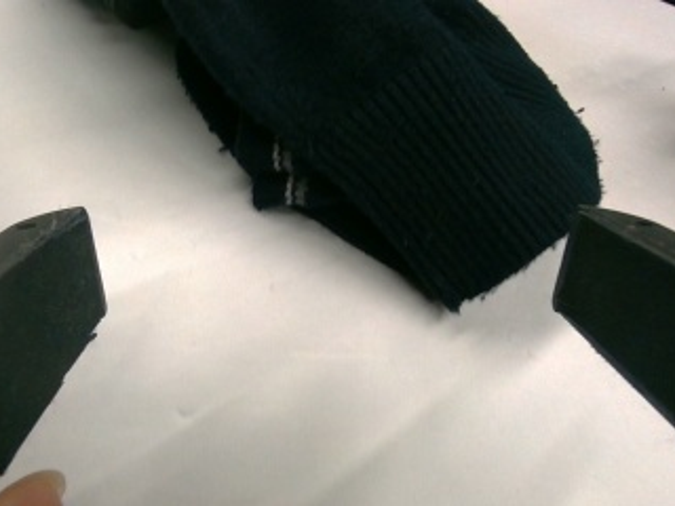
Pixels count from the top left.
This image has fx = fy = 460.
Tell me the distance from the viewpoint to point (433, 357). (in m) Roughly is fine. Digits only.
0.14
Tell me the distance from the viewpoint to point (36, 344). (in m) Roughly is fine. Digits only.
0.06
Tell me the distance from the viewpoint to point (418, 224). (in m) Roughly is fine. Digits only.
0.15
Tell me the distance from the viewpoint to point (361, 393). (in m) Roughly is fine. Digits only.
0.13
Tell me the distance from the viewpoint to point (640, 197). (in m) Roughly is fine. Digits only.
0.23
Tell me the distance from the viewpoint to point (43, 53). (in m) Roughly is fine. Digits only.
0.19
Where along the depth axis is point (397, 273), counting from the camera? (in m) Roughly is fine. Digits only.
0.16
